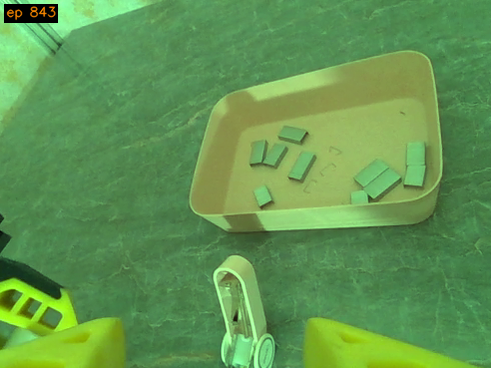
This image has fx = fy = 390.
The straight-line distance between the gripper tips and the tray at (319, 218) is 194 mm.
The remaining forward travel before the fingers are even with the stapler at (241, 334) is 122 mm.
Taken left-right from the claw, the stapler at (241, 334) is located 18 mm right.
